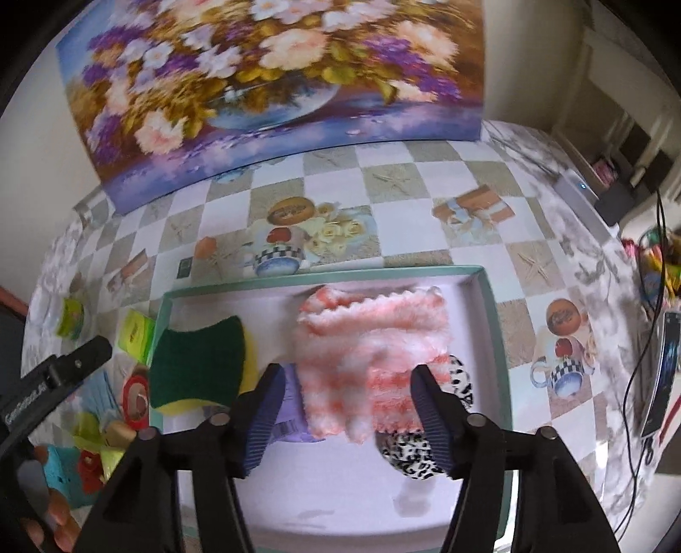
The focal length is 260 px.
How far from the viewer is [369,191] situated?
26.6cm

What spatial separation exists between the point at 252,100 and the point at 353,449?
381 mm

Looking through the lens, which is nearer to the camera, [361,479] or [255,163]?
[361,479]

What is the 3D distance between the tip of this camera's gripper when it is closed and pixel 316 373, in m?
0.042

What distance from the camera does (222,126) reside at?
25.2 cm

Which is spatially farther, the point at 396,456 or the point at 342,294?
the point at 342,294

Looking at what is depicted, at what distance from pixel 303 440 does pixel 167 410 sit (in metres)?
0.115

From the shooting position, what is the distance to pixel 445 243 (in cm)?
23.8

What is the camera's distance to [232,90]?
0.713 feet

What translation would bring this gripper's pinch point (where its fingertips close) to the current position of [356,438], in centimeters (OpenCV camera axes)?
(0.5, 4.0, 0.0)

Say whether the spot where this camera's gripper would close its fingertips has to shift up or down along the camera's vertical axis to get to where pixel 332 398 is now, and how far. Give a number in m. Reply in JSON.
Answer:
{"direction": "down", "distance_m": 0.027}

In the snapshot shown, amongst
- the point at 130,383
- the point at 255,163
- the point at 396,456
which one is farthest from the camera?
the point at 255,163

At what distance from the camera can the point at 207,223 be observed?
0.275 metres

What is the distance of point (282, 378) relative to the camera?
108 millimetres

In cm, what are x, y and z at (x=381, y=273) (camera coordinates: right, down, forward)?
(2.9, -2.1, 20.6)

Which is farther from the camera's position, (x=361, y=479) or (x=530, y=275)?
(x=530, y=275)

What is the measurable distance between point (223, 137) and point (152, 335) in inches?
10.06

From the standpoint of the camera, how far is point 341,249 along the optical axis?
0.243m

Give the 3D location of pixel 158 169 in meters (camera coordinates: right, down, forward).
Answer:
(-0.273, -0.191, 0.274)

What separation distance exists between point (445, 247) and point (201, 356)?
0.777ft

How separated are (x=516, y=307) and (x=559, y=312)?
0.059m

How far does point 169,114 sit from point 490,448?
424mm

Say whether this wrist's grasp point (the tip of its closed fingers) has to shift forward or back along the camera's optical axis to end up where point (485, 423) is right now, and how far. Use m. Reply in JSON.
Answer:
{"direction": "back", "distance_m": 0.059}

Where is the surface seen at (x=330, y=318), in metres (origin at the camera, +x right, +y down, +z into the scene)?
(-0.010, 0.013, 0.176)

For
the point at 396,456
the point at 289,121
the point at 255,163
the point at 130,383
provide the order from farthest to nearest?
the point at 255,163 > the point at 289,121 > the point at 130,383 > the point at 396,456

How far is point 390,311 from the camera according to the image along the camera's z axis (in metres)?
0.187

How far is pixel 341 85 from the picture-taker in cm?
23.4
